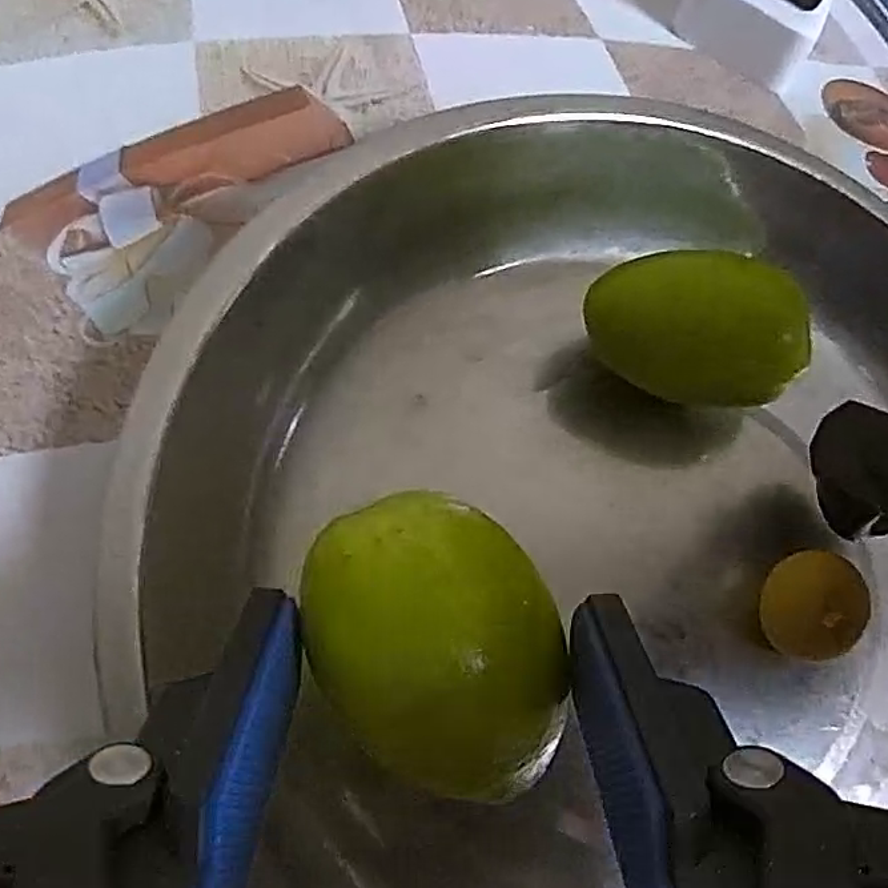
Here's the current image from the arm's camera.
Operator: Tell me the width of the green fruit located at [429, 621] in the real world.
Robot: 3.5 centimetres.
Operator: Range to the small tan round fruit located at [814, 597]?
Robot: 15.4 centimetres.
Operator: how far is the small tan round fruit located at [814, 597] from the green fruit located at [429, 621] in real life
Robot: 9.4 centimetres.
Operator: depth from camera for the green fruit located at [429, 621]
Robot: 10.8 centimetres.
